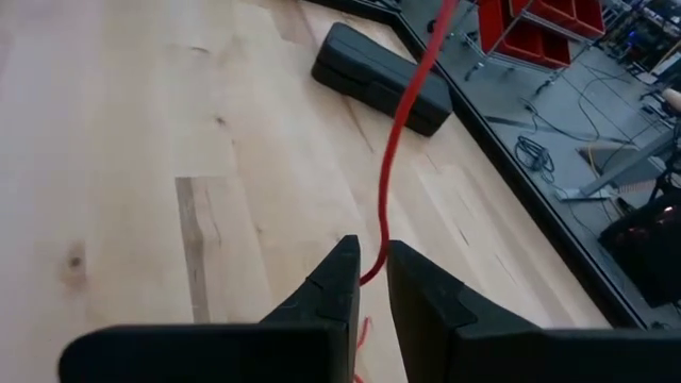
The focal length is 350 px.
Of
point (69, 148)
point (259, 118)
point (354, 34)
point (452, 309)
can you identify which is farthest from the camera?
point (354, 34)

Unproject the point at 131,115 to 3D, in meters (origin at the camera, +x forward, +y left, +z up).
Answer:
(0.240, 0.148, 0.055)

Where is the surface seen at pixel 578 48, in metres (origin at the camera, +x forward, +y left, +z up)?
(3.053, -2.112, 1.297)

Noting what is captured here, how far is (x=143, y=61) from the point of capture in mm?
278

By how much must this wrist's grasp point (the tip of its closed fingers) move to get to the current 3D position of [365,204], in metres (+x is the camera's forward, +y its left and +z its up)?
(0.176, -0.009, 0.009)

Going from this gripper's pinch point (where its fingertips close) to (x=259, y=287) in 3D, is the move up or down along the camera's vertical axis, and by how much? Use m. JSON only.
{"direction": "down", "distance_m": 0.037}

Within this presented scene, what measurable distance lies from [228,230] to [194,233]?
20 mm

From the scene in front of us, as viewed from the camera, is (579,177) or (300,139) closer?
(300,139)

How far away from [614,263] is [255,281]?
7.836ft

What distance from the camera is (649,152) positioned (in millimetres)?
2059

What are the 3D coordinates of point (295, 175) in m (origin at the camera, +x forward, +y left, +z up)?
(0.272, 0.037, 0.014)

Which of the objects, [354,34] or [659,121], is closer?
[354,34]

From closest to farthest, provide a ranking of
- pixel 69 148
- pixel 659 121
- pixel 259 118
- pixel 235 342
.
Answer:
pixel 235 342
pixel 69 148
pixel 259 118
pixel 659 121

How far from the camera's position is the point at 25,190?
0.181m

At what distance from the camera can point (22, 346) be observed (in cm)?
14.4

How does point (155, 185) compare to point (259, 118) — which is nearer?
point (155, 185)

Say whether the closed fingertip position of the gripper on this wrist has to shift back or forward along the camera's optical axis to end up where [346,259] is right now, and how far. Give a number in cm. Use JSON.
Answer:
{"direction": "back", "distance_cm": 2.1}

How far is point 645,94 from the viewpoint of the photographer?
4576 millimetres

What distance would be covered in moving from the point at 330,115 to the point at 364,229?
0.133 m

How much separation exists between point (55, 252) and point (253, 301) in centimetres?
10.1

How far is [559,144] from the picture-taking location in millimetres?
2726

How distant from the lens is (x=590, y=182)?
2.478 m

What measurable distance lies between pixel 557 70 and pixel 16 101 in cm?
377.4

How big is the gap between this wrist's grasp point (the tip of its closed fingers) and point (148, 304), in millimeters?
132

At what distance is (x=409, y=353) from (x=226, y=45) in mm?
344

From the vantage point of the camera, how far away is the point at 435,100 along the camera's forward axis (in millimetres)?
374

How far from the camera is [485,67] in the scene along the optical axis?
306.7 centimetres
